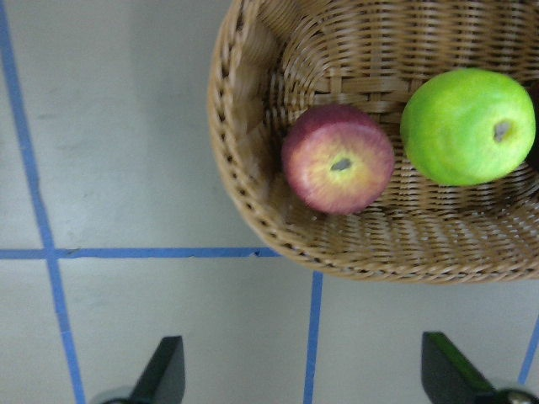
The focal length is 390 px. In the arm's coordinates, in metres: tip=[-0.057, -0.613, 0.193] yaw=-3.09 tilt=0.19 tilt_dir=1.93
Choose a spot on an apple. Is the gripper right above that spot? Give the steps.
Apple: pixel (338, 156)
Going straight down, the gripper lands at: (279, 241)
Gap right in the image ≈ 0.039 m
Gap up in the image ≈ 0.057 m
Image right, in the arm's axes = (cos(yaw), sin(yaw)) = (cos(-3.09), sin(-3.09)) = (-0.999, -0.052)
Image up, in the arm's axes = (-sin(yaw), cos(yaw)) = (0.052, -0.999)
Move = gap right × image right + gap up × image up = 0.039 × (-0.999, -0.052) + 0.057 × (0.052, -0.999) = (-0.036, -0.059) m
Target = tip + move = (-0.057, -0.613) + (-0.036, -0.059) = (-0.093, -0.672) m
Length of the move = √((-0.036)² + (-0.059)²) = 0.069 m
Lined up (within 0.02 m)? 0.069 ≥ 0.02, so no
